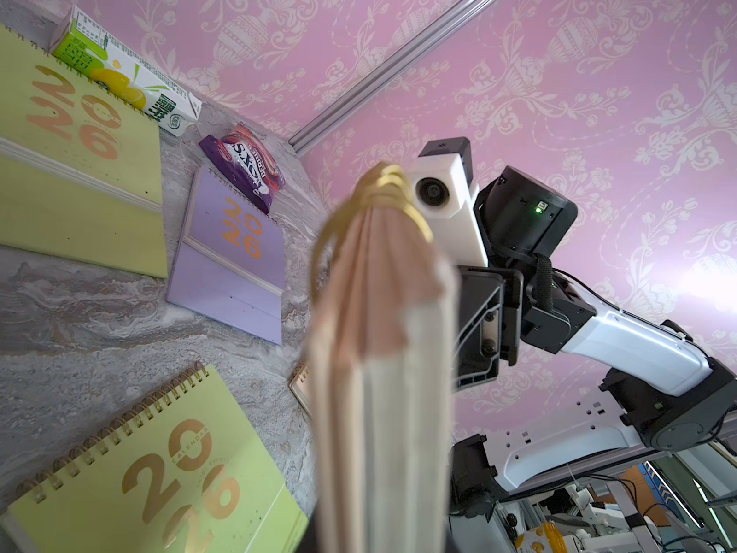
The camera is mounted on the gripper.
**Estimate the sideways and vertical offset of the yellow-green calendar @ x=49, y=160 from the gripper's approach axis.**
left 27.5 centimeters, up 4.9 centimeters

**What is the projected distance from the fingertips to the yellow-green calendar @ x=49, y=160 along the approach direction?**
roughly 21.0 centimeters

